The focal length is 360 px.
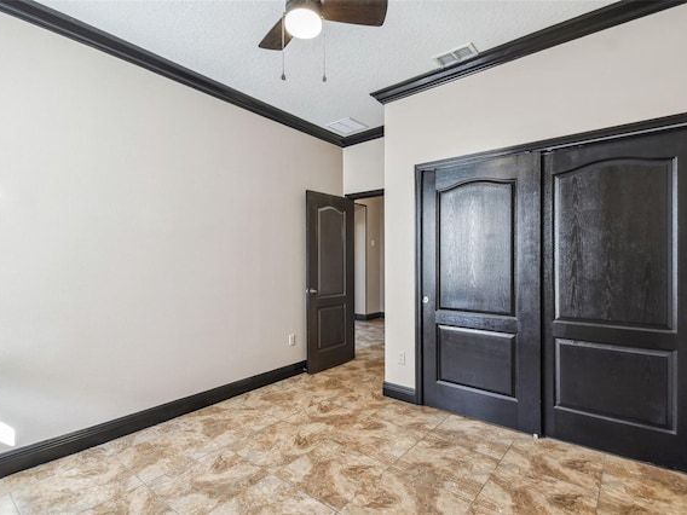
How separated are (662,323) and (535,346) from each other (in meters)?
0.76

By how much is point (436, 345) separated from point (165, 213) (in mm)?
2556

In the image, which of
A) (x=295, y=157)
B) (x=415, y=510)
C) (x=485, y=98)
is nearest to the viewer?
(x=415, y=510)

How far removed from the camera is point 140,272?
286 cm

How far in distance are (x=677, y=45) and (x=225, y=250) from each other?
3.60m

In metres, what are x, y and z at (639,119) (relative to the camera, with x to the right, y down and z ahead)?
(1.87, -0.88, 2.25)

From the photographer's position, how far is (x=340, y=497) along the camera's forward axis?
1997mm

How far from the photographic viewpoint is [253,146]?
3.70 m

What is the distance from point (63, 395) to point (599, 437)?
3.61 meters

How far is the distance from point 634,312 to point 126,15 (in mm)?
3840

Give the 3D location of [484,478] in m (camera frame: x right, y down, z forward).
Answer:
(0.84, 1.32, 2.15)

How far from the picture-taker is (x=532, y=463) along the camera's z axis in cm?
229

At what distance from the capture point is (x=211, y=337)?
332cm

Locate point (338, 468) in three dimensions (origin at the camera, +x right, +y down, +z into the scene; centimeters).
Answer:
(-3, 132, 227)

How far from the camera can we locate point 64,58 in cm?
249

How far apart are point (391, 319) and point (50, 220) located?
273 cm

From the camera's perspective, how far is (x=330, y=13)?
1903mm

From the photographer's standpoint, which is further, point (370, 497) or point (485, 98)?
point (485, 98)

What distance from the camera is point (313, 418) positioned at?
298 cm

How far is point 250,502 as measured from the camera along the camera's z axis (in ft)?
6.46

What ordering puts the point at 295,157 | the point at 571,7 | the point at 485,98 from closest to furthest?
the point at 571,7 < the point at 485,98 < the point at 295,157

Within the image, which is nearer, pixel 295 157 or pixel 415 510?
pixel 415 510

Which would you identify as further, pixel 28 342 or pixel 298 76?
pixel 298 76
